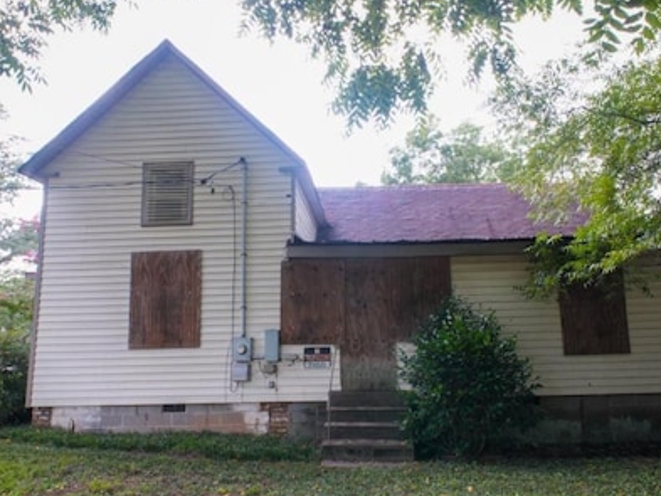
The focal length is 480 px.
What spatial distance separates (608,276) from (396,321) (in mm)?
3401

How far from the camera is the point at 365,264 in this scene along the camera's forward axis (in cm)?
791

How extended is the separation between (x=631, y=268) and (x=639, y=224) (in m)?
1.98

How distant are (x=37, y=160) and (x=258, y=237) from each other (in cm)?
389

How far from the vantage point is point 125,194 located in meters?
8.38

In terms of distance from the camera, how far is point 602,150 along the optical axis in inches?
221

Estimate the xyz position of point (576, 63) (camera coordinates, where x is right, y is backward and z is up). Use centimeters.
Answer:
(290, -567, 216)

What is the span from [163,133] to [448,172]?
17905 mm

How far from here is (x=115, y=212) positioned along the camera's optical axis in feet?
27.3

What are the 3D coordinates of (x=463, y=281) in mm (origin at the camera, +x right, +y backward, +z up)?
(2165, -7673, -559)

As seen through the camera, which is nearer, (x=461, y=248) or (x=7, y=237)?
(x=461, y=248)

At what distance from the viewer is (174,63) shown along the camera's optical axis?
869cm

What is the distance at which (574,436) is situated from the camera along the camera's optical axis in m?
7.07

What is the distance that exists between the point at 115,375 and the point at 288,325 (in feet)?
9.45

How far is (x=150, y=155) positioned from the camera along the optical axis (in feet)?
27.7

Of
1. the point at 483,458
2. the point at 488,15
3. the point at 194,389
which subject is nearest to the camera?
the point at 488,15

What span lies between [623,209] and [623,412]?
3.52 metres

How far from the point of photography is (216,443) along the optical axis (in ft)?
22.9

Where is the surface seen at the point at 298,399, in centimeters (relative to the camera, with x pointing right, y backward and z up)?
(-49, -756, -242)

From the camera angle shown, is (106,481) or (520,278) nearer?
(106,481)

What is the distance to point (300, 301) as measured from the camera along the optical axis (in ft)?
25.8

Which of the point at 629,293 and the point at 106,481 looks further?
the point at 629,293

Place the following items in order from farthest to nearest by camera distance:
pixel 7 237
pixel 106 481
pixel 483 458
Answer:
pixel 7 237 > pixel 483 458 > pixel 106 481
